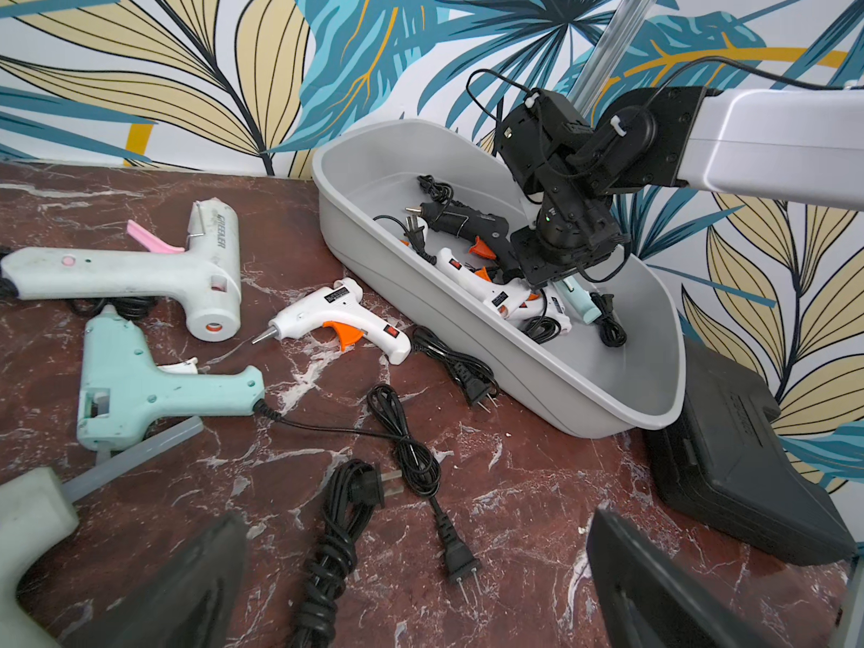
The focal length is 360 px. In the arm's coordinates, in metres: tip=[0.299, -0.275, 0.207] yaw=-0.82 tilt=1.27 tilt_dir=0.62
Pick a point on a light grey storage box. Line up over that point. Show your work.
Light grey storage box: at (598, 390)
Spot straight below the gripper: (301, 622)
Error right in the picture ≈ 0.215 m
Error up in the picture ≈ 0.155 m
Picture right, in the arm's axes = (cos(yaw), sin(yaw)) = (cos(-0.82), sin(-0.82)) = (0.682, -0.731)
Picture up, in the arm's axes = (-sin(yaw), cos(yaw)) = (0.731, 0.682)
Move = error right × picture right + error up × picture up = 0.215 × (0.682, -0.731) + 0.155 × (0.731, 0.682) = (0.260, -0.051) m
Target = tip + move = (0.299, -0.275) + (0.260, -0.051) = (0.559, -0.326) m
Length of the move = √(0.260² + (-0.051)²) = 0.265 m
Lined up before moving (within 0.02 m)? 0.265 ≥ 0.02, so no
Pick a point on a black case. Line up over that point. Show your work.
Black case: at (724, 473)
Spot straight below the gripper: (301, 622)
Error right in the picture ≈ 0.383 m
Error up in the picture ≈ 0.120 m
Picture right, in the arm's axes = (cos(yaw), sin(yaw)) = (cos(-0.82), sin(-0.82)) = (0.682, -0.731)
Picture up, in the arm's axes = (-sin(yaw), cos(yaw)) = (0.731, 0.682)
Move = error right × picture right + error up × picture up = 0.383 × (0.682, -0.731) + 0.120 × (0.731, 0.682) = (0.349, -0.198) m
Target = tip + move = (0.299, -0.275) + (0.349, -0.198) = (0.648, -0.473) m
Length of the move = √(0.349² + (-0.198)²) = 0.401 m
Lined up before moving (within 0.02 m)? 0.401 ≥ 0.02, so no
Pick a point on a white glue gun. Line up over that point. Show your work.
White glue gun: at (195, 275)
Spot straight below the gripper: (301, 622)
Error right in the picture ≈ -0.135 m
Error up in the picture ≈ 0.210 m
Picture right, in the arm's axes = (cos(yaw), sin(yaw)) = (cos(-0.82), sin(-0.82)) = (0.682, -0.731)
Picture up, in the arm's axes = (-sin(yaw), cos(yaw)) = (0.731, 0.682)
Move = error right × picture right + error up × picture up = -0.135 × (0.682, -0.731) + 0.210 × (0.731, 0.682) = (0.061, 0.242) m
Target = tip + move = (0.299, -0.275) + (0.061, 0.242) = (0.360, -0.033) m
Length of the move = √(0.061² + 0.242²) = 0.250 m
Lined up before moving (within 0.02 m)? 0.250 ≥ 0.02, so no
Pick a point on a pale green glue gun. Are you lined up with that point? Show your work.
Pale green glue gun: at (127, 395)
Spot straight below the gripper: (301, 622)
Error right in the picture ≈ -0.141 m
Error up in the picture ≈ 0.110 m
Picture right, in the arm's axes = (cos(yaw), sin(yaw)) = (cos(-0.82), sin(-0.82)) = (0.682, -0.731)
Picture up, in the arm's axes = (-sin(yaw), cos(yaw)) = (0.731, 0.682)
Move = error right × picture right + error up × picture up = -0.141 × (0.682, -0.731) + 0.110 × (0.731, 0.682) = (-0.016, 0.178) m
Target = tip + move = (0.299, -0.275) + (-0.016, 0.178) = (0.283, -0.097) m
Length of the move = √((-0.016)² + 0.178²) = 0.179 m
Lined up (within 0.02 m)? 0.179 ≥ 0.02, so no
